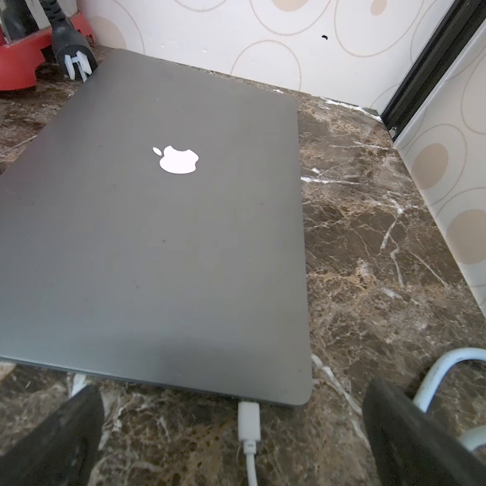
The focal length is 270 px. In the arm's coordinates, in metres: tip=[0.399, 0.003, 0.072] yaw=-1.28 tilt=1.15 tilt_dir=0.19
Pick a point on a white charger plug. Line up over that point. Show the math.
White charger plug: at (248, 414)
Where the gripper would land: (212, 421)
Gap right in the picture ≈ 0.016 m
Gap up in the picture ≈ 0.002 m
Picture right, in the arm's axes = (cos(yaw), sin(yaw)) = (cos(-1.28), sin(-1.28)) = (0.287, -0.958)
Picture up, in the arm's axes = (-sin(yaw), cos(yaw)) = (0.958, 0.287)
Move = gap right · picture right + gap up · picture up = 0.016 · (0.287, -0.958) + 0.002 · (0.958, 0.287) = (0.007, -0.015) m
New position = tip + move = (0.399, 0.003) + (0.007, -0.015) = (0.406, -0.012) m
Distance to move = √(0.007² + (-0.015)²) = 0.017 m
Lined up already (within 0.02 m)? 0.017 < 0.02, so yes
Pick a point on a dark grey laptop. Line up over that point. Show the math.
Dark grey laptop: at (121, 235)
Where the gripper would land: (212, 421)
Gap right in the picture ≈ -0.066 m
Gap up in the picture ≈ 0.091 m
Picture right, in the arm's axes = (cos(yaw), sin(yaw)) = (cos(-1.28), sin(-1.28)) = (0.287, -0.958)
Picture up, in the arm's axes = (-sin(yaw), cos(yaw)) = (0.958, 0.287)
Move = gap right · picture right + gap up · picture up = -0.066 · (0.287, -0.958) + 0.091 · (0.958, 0.287) = (0.068, 0.089) m
New position = tip + move = (0.399, 0.003) + (0.068, 0.089) = (0.467, 0.092) m
Distance to move = √(0.068² + 0.089²) = 0.112 m
Lined up already (within 0.02 m)? 0.112 ≥ 0.02, so no
